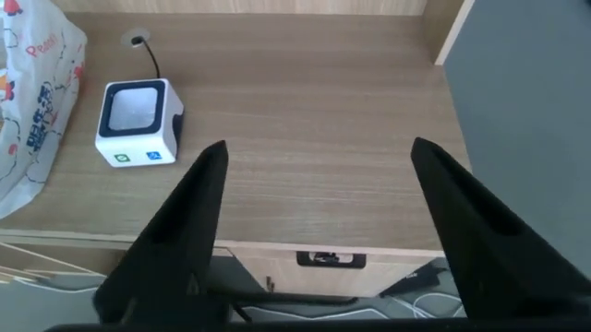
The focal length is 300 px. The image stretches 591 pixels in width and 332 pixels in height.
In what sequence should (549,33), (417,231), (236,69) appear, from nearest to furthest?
(417,231)
(236,69)
(549,33)

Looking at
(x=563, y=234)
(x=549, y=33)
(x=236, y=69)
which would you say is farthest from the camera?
(x=549, y=33)

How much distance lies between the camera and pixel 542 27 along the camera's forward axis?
168.1cm

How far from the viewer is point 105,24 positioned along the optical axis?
2.067ft

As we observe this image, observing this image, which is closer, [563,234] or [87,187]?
[87,187]

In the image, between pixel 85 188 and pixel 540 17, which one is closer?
pixel 85 188

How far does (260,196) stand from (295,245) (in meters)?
0.084

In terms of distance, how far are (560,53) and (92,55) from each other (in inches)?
86.20

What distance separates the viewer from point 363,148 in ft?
1.549

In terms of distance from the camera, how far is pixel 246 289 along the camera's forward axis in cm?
99.9

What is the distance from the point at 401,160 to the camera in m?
0.460

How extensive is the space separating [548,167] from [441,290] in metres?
0.781

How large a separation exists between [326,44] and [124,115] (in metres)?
0.385

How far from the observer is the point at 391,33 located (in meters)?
0.607

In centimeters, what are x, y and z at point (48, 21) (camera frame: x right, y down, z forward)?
(-40.4, -23.6, 49.1)

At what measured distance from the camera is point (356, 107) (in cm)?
51.4

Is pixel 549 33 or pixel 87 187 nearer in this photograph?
pixel 87 187

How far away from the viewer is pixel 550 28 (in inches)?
66.39

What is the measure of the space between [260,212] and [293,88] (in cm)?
23.6

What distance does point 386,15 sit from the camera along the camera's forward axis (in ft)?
2.046

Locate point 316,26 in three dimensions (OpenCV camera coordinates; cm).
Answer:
(4.3, -28.7, 62.1)

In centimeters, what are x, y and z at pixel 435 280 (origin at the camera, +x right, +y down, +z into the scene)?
(46.1, 38.0, 99.3)

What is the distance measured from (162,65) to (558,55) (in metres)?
2.053
